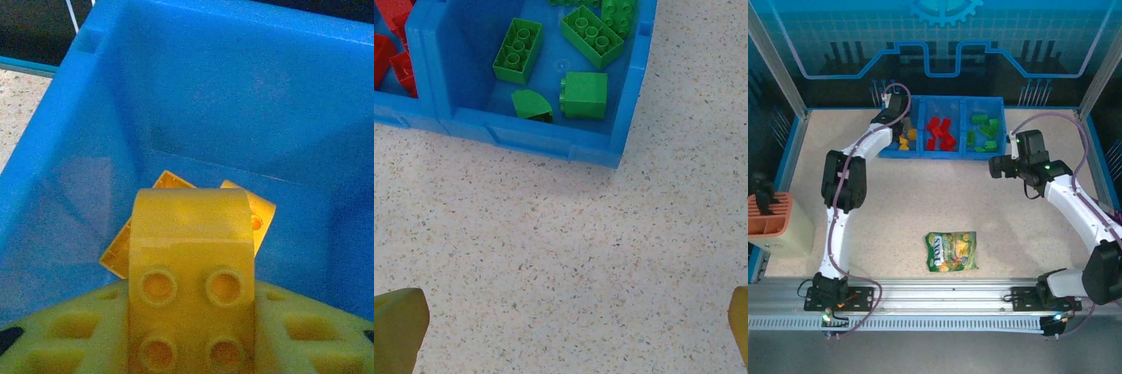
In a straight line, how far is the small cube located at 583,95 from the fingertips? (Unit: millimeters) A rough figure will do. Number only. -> 216
